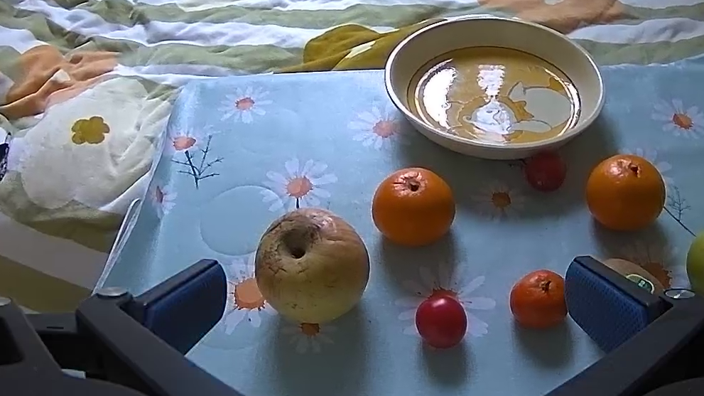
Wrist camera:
### 10 centimetres wide hole, the yellow-brown apple pass or not
yes

### depth from camera for the yellow-brown apple
A rough figure will do. Write numbers in words.
thirty centimetres

